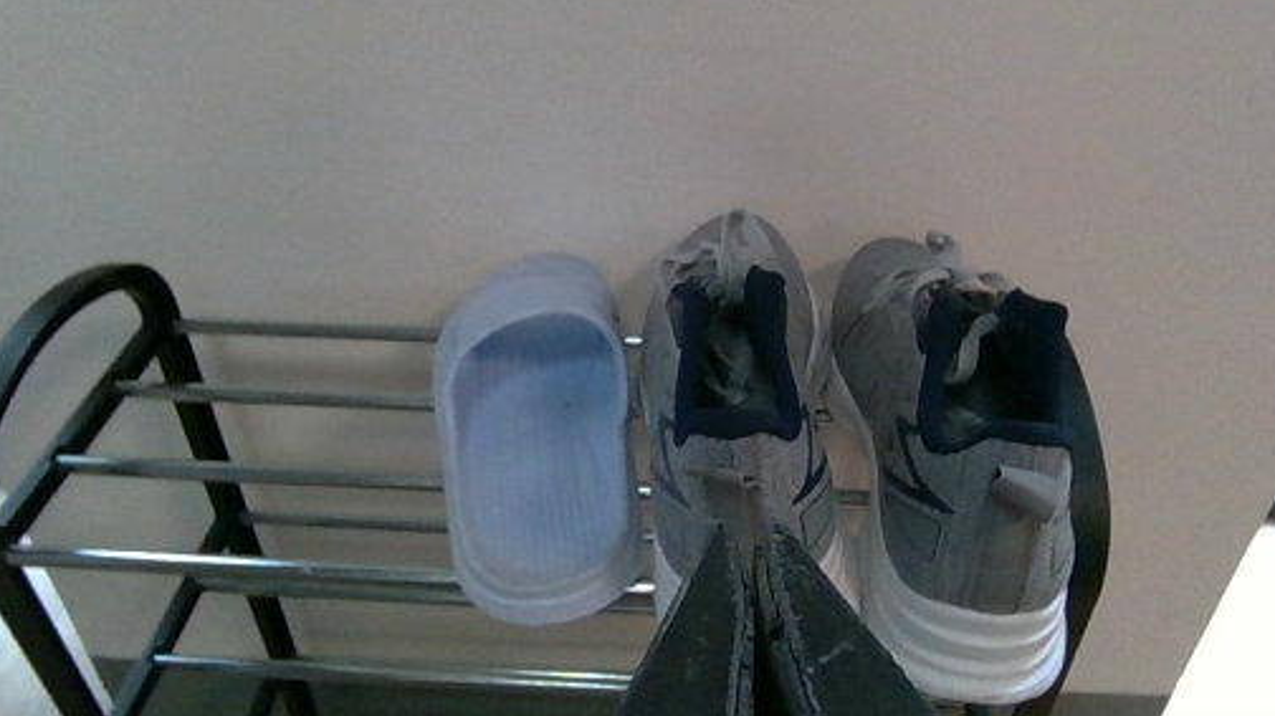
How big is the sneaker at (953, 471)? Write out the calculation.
Actual span ≈ 18.7 cm
Edges: (945, 238), (961, 701)
Span in the image = √((961 - 945)² + (701 - 238)²) = 463 px
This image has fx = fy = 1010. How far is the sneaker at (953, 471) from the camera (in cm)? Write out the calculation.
Depth = focal length · actual span / span in the image = 1010 · 18.7 / 463 = 40.8 cm
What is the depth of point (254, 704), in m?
0.70
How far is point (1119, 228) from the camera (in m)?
0.54
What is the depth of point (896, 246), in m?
0.51
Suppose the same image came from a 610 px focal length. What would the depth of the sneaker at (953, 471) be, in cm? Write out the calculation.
Depth = focal length · actual span / span in the image = 610 · 18.7 / 463 = 24.6 cm
